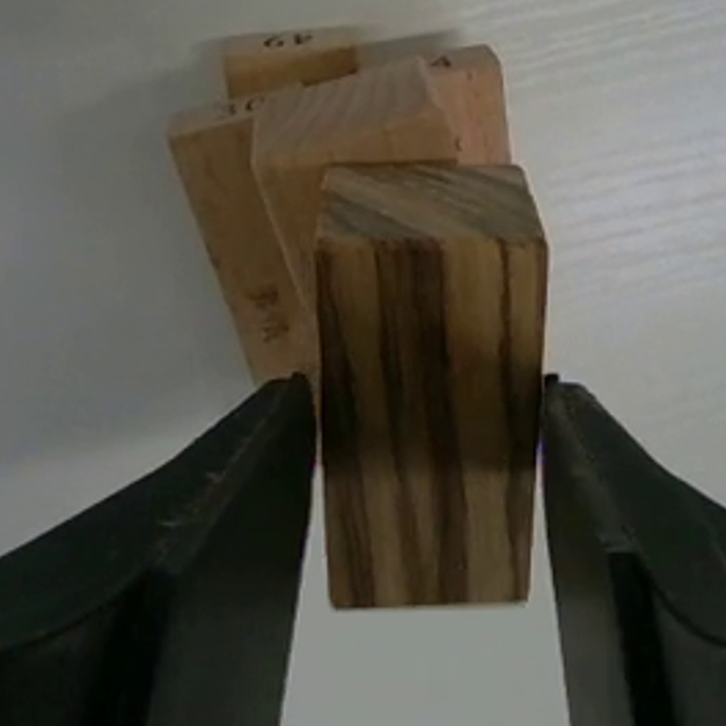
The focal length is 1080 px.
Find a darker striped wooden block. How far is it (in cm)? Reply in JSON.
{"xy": [433, 248], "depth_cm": 13.5}
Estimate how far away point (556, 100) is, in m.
0.223
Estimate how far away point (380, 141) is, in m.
0.161
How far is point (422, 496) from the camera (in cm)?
15.1
